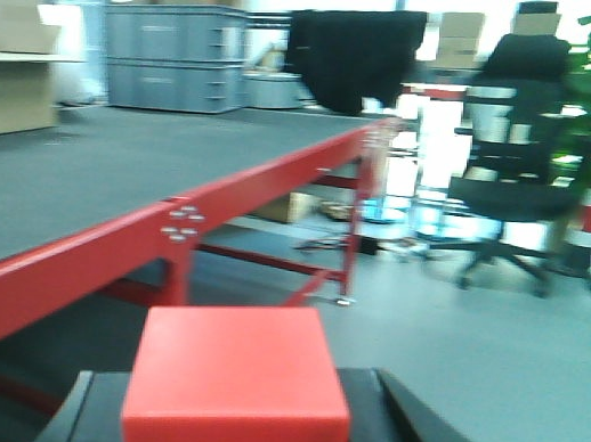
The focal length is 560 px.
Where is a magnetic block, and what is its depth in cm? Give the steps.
Pixel: (237, 418)
Edge pixels: (123, 427), (348, 427)
Apparent span = 348 - 123 = 225 px
Actual span ≈ 3.3 cm
Depth = focal length · actual span / apparent span = 560 · 3.3 / 225 = 8.2 cm
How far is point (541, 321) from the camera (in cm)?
254.6
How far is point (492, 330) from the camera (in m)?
2.565
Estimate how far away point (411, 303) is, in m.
2.817
